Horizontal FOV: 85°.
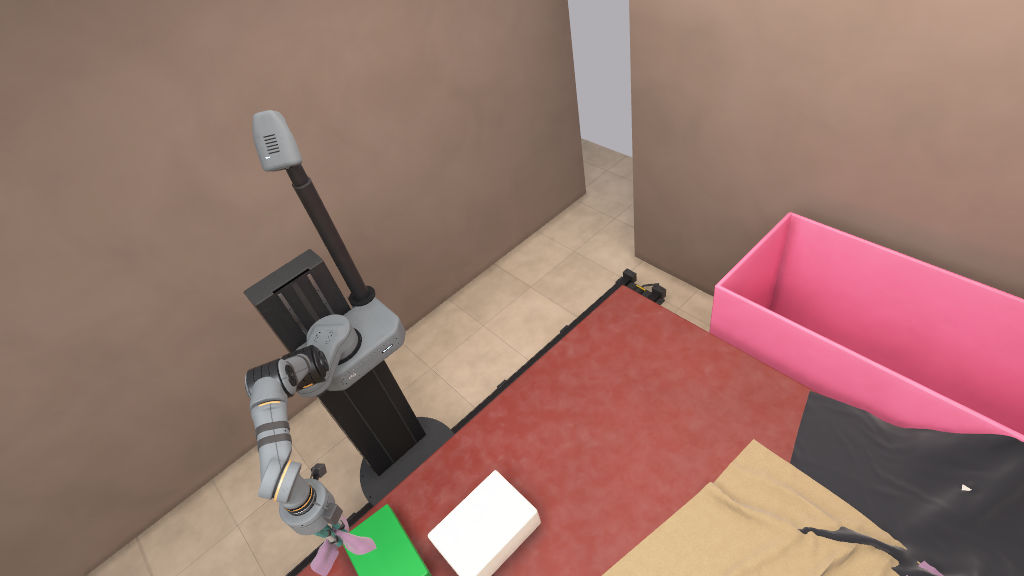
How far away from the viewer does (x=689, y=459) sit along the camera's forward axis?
1.639m

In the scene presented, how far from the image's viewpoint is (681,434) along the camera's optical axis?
169.7 cm

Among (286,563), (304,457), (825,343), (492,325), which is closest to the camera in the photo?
(825,343)

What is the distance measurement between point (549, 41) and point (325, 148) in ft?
4.467

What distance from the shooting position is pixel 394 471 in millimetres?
2325

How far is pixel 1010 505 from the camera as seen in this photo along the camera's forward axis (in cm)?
137.8

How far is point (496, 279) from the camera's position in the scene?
3376 millimetres

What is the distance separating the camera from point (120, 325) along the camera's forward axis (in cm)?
212.9

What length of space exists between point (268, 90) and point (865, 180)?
87.65 inches

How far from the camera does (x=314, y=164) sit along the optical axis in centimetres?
237.1

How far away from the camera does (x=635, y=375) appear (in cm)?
187.0

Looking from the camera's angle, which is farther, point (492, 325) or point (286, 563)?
point (492, 325)

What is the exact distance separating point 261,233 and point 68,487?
129.2cm

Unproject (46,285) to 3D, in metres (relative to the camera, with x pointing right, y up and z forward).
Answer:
(-1.594, 0.009, 1.906)

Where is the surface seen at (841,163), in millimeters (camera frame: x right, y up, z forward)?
(1200, 454, 2027)

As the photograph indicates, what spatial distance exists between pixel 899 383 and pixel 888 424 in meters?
0.124

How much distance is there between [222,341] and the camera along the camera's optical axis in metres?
2.450

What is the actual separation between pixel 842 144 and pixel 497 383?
1.820 m

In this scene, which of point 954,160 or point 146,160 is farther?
point 146,160

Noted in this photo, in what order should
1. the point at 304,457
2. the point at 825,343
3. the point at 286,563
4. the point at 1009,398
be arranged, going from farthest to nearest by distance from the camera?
1. the point at 304,457
2. the point at 286,563
3. the point at 1009,398
4. the point at 825,343

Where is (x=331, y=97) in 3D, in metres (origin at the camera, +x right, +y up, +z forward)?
(-0.743, 0.784, 2.291)

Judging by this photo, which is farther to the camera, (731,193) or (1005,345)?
(731,193)

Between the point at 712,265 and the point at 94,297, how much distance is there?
8.805ft
